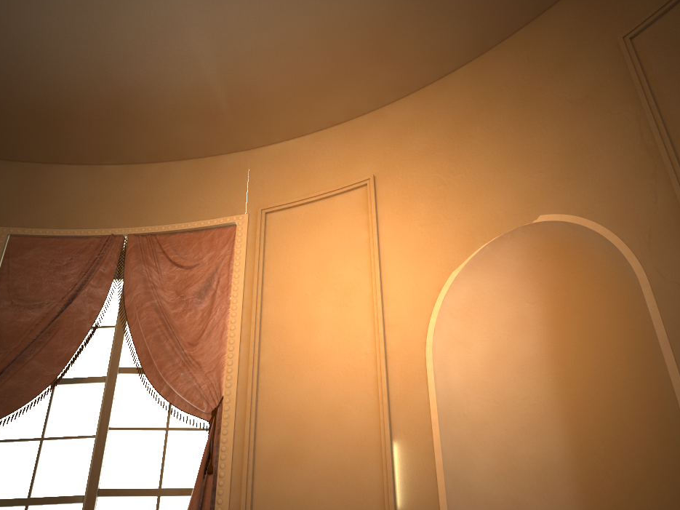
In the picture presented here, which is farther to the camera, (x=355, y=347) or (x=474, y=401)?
(x=355, y=347)

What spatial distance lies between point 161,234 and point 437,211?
5.35ft

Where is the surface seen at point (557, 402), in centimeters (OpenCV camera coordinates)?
(95, 65, 277)

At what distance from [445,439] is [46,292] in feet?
7.54

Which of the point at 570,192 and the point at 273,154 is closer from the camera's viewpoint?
the point at 570,192

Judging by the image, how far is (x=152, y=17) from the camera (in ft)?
10.5

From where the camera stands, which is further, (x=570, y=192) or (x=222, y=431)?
(x=222, y=431)

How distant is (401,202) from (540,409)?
47.5 inches

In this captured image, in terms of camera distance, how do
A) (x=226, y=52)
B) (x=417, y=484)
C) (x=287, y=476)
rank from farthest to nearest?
(x=226, y=52) → (x=287, y=476) → (x=417, y=484)

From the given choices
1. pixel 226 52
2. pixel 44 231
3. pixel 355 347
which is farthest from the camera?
pixel 44 231

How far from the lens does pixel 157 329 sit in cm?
338

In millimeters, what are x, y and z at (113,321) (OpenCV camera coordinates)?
(-1279, 379, 3673)

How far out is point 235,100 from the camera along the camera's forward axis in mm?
3643

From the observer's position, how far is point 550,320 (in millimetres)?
2922

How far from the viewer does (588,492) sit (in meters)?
2.54

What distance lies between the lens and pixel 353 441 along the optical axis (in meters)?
2.74

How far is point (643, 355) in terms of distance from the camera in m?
2.51

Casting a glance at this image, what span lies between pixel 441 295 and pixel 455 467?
2.44ft

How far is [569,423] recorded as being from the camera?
2.71 meters

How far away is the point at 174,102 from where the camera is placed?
365 cm

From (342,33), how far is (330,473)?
6.95ft

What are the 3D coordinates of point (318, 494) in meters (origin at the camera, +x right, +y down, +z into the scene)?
(-0.09, 1.01, 2.68)

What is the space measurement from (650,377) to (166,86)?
278 cm
